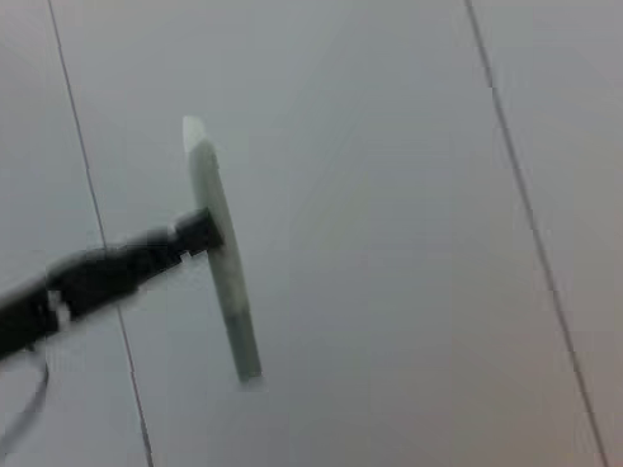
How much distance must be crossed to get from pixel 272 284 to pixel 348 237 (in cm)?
8.3

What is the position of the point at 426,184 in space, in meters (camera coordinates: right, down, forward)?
(0.085, -0.036, 0.567)

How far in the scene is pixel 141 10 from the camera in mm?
697

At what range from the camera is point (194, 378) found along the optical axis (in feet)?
2.254

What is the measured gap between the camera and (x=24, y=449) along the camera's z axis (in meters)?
0.811

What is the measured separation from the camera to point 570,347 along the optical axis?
20.62 inches

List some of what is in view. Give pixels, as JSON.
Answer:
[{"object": "slim grey-green art knife", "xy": [221, 250]}]

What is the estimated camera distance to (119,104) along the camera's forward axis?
0.719 meters

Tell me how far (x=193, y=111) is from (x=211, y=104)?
0.80 inches

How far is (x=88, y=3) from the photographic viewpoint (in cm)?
73.3

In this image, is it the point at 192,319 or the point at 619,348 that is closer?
the point at 619,348

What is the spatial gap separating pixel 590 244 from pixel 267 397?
28.9cm

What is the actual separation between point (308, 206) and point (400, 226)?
81mm

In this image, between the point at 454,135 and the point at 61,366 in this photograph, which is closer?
the point at 454,135

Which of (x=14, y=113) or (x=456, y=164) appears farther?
(x=14, y=113)

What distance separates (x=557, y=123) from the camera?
1.715 ft

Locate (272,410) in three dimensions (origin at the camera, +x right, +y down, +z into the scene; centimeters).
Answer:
(-3.3, 14.8, 64.4)

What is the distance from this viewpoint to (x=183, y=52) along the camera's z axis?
67.4cm
